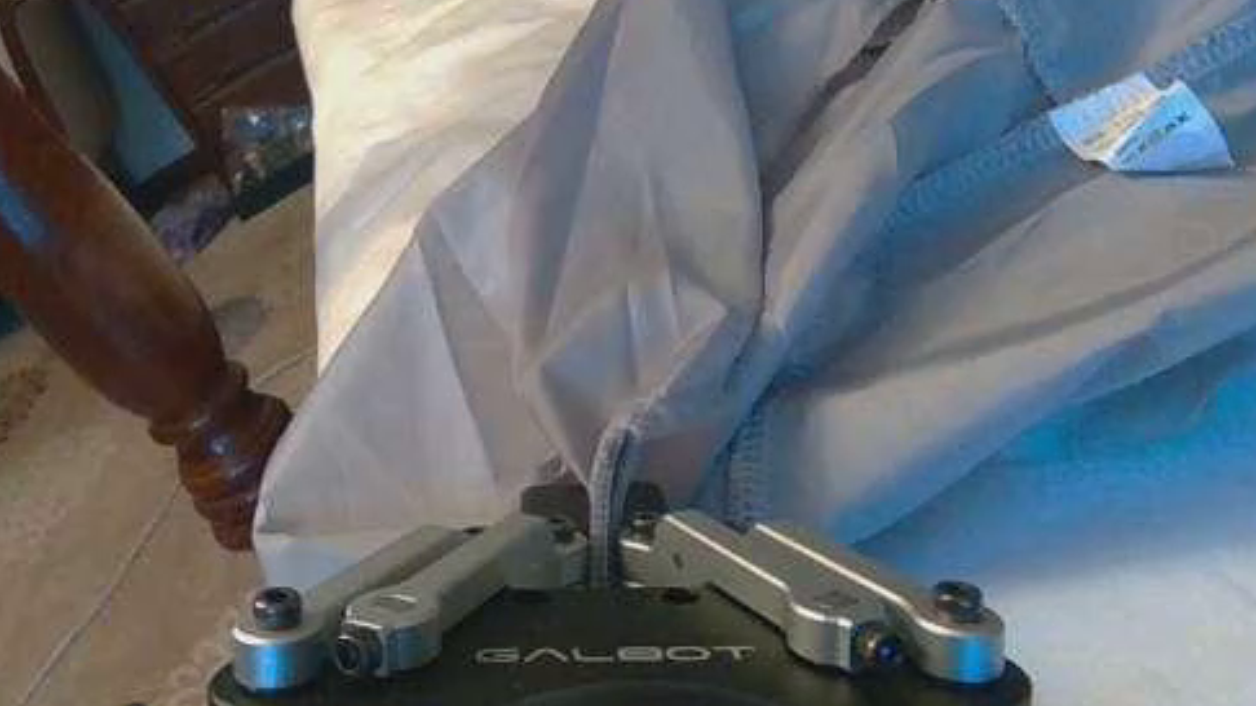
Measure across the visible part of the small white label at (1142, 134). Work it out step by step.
Actual size ≈ 2.4 cm
Edge pixels: (1142, 76), (1142, 171)
Size in pixels = 171 − 76 = 95 px
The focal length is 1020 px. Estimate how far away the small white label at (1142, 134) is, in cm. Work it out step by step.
Distance from the camera = focal length × actual size / size in pixels = 1020 × 2.4 / 95 = 25.8 cm
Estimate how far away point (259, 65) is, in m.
3.106
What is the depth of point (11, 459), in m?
2.318
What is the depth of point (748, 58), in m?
0.335
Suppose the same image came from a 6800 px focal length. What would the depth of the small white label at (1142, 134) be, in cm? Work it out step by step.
Distance from the camera = focal length × actual size / size in pixels = 6800 × 2.4 / 95 = 171.8 cm
